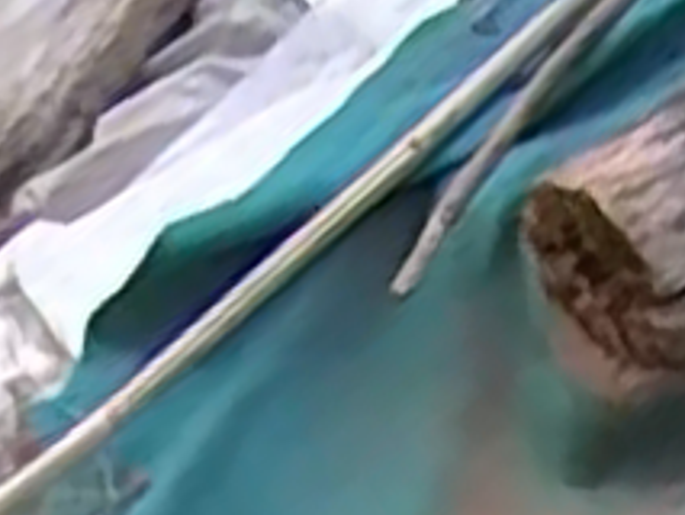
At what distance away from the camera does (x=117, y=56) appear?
5.663 feet

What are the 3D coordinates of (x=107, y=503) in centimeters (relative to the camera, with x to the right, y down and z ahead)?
(-15.6, 16.4, 137.2)

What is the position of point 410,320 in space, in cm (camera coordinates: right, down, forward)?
(4.3, 4.0, 132.0)

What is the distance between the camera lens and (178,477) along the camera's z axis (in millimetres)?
1383

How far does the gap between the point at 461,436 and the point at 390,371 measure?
6.2 centimetres

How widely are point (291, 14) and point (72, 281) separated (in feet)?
0.916

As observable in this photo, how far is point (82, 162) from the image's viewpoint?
161.4cm

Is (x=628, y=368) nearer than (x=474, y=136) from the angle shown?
Yes

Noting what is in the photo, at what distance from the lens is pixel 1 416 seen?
152.2 cm

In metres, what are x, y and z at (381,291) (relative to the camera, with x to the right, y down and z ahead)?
(0.025, 0.022, 1.340)

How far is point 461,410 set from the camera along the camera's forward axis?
131.7cm

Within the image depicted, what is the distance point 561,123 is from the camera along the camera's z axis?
1.319 meters

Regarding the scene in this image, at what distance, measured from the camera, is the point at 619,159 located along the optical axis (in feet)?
3.827

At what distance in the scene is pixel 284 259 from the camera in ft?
4.352

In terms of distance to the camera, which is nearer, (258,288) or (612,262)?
(612,262)

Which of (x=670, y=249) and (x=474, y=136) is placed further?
(x=474, y=136)

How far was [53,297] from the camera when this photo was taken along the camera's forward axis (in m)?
1.559

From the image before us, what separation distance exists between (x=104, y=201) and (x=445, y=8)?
30.7 cm

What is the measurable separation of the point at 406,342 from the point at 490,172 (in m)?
0.125

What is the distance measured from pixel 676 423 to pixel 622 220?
0.151 m

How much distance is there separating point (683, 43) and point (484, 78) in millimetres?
135
